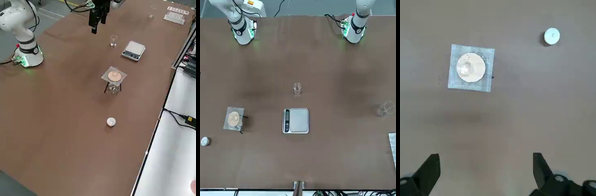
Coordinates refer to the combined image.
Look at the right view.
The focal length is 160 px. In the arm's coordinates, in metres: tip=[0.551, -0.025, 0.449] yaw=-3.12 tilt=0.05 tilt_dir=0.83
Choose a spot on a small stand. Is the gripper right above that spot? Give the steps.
Small stand: at (470, 67)
Spot straight below the gripper: (498, 95)
Offset right in the image ~ -0.077 m
Offset up in the image ~ 0.099 m
Image right, in the arm's axes = (cos(yaw), sin(yaw)) = (cos(-3.12), sin(-3.12)) = (-1.000, -0.022)
Image up, in the arm's axes = (-sin(yaw), cos(yaw)) = (0.022, -1.000)
Move = offset right * image right + offset up * image up = -0.077 * (-1.000, -0.022) + 0.099 * (0.022, -1.000) = (0.079, -0.097) m
New position = tip + move = (0.551, -0.025) + (0.079, -0.097) = (0.630, -0.122) m
Distance to move = sqrt(0.079**2 + (-0.097)**2) = 0.125 m
Lined up (within 0.02 m)? 0.125 >= 0.02, so no
